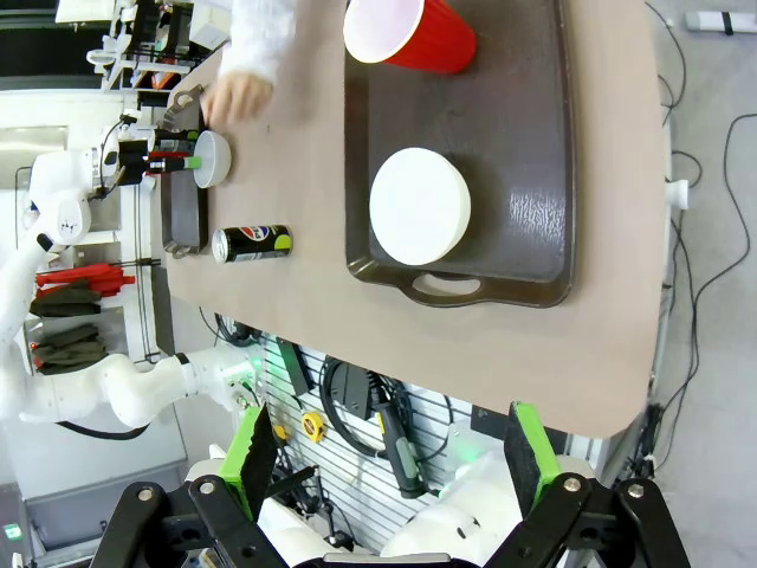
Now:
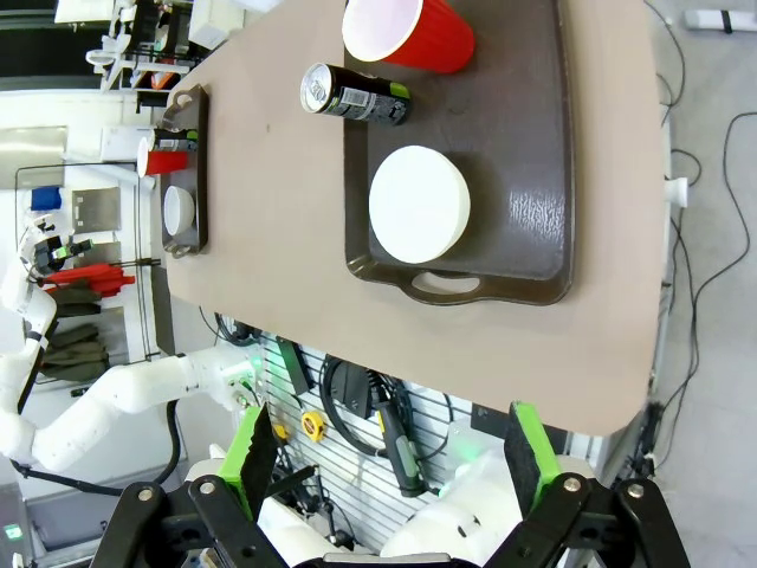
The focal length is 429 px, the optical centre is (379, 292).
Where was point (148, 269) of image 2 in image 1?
[148, 269]
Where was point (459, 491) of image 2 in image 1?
[459, 492]
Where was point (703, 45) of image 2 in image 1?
[703, 47]
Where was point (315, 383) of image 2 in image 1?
[315, 384]
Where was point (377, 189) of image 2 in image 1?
[378, 191]
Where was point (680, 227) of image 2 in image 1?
[681, 229]
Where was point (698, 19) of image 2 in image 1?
[699, 21]
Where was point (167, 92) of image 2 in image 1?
[168, 92]
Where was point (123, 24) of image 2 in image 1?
[124, 24]
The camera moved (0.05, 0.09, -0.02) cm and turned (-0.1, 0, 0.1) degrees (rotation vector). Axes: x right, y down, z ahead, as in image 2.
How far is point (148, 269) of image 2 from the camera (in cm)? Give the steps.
Same point in image 1: (148, 269)
Lens distortion: too large to triangulate
Depth by eye ~ 423.7 cm
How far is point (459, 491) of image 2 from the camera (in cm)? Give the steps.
Same point in image 1: (459, 492)
Lens distortion: too large to triangulate
Depth by eye ~ 52.7 cm
